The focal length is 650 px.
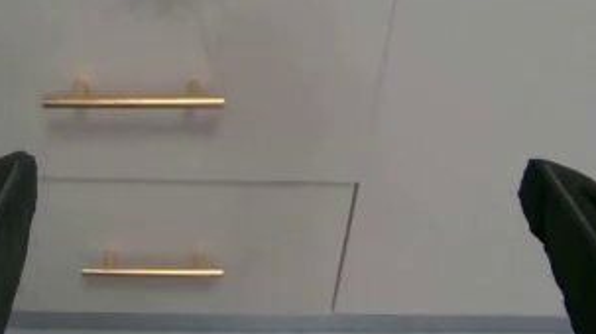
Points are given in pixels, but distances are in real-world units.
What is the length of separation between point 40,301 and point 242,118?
1.169ft

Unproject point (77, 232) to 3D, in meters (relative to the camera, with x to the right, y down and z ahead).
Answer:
(-0.230, 0.069, 0.649)

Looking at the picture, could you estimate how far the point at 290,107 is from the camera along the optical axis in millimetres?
568

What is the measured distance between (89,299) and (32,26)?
0.362m

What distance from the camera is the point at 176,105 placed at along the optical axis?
520 millimetres

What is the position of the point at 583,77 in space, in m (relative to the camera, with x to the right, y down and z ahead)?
(0.241, -0.075, 0.572)

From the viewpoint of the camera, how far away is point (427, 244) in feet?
2.330

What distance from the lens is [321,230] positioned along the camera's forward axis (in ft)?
2.237

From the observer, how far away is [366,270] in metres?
0.736

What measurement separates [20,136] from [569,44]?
1.554 feet

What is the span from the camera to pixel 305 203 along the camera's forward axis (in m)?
0.652

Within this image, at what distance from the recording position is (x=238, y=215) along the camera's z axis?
0.654 meters

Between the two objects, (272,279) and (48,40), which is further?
(272,279)

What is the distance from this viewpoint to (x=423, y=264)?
734mm

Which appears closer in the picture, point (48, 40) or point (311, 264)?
point (48, 40)

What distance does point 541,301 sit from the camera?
0.807 m

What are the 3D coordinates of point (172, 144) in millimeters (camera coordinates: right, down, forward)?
(-116, -20, 582)

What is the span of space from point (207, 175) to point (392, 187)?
18.3 cm

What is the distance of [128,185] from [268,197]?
0.138 m

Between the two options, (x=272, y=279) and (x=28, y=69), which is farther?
(x=272, y=279)

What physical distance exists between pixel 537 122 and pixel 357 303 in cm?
30.6
